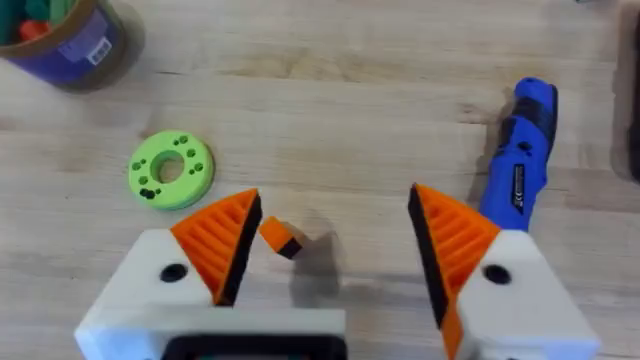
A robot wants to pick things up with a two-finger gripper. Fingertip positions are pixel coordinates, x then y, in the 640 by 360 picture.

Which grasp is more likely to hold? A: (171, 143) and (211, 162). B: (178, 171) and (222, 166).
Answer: B

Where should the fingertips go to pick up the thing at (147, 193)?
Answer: [[175, 171], [205, 134]]

